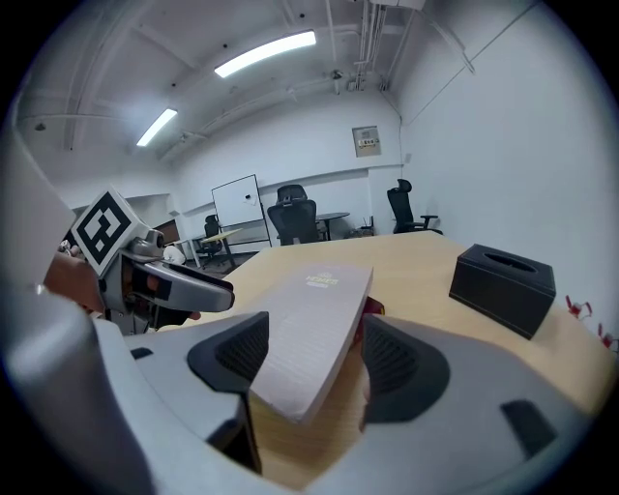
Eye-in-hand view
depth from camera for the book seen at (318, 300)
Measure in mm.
Maybe 215 mm.

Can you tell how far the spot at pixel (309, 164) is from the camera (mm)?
Looks like 2419 mm.

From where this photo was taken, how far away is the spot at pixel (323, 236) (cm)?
Roughly 219.2 cm.

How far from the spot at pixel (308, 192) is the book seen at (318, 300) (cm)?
Roughly 266.5 cm in a straight line.

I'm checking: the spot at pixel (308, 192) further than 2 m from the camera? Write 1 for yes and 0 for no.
1

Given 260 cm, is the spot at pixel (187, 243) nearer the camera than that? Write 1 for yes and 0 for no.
0

